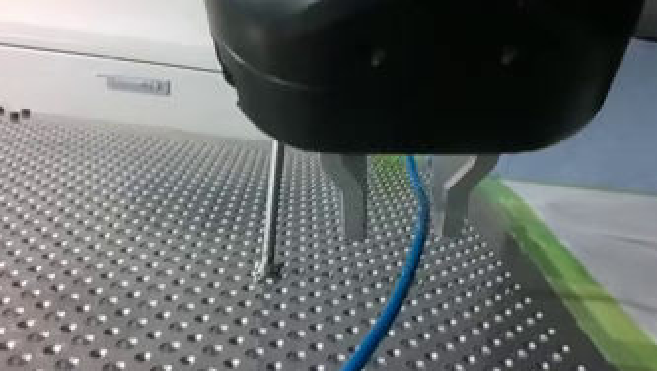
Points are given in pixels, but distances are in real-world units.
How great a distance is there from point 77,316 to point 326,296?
0.442ft

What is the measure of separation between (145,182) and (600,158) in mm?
719

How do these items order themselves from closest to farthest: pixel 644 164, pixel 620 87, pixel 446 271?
pixel 446 271, pixel 644 164, pixel 620 87

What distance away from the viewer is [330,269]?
400mm

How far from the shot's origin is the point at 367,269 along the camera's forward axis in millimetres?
407

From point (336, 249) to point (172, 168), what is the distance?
22.2cm

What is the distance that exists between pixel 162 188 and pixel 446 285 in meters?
0.262

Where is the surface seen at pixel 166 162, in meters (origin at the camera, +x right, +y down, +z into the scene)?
(-0.160, -0.022, 0.603)

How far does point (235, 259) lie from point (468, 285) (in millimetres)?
157

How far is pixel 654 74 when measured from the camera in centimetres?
109.4

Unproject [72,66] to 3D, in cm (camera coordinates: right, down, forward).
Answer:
(-48.4, -22.5, 116.9)

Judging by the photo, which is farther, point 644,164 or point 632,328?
point 644,164

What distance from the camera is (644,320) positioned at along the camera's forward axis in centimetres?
38.4

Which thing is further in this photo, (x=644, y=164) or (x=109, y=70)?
(x=109, y=70)

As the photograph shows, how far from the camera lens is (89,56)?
1.170 m

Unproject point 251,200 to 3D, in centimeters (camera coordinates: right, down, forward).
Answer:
(-6.6, 1.3, 52.1)

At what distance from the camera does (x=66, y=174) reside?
20.70 inches

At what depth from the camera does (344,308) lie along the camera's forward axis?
34.7cm

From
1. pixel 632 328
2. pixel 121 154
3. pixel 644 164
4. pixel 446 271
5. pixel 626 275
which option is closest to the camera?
pixel 632 328

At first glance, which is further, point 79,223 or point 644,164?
point 644,164

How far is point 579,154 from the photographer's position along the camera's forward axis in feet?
3.114

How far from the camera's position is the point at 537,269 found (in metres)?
0.447

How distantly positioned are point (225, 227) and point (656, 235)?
1.477 feet
